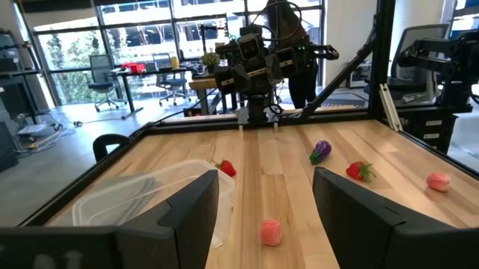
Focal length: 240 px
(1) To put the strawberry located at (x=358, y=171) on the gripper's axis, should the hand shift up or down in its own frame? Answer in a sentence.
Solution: To aim directly at the strawberry located at (x=358, y=171), the end effector must shift, in its own frame, down.
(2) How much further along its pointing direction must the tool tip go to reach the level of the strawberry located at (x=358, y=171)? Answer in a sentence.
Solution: Depth-wise, along the approach, the strawberry located at (x=358, y=171) lies in front of the fingers by 0.289 metres.
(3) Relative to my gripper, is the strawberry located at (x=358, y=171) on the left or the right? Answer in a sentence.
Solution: The strawberry located at (x=358, y=171) is positioned to the gripper's right.
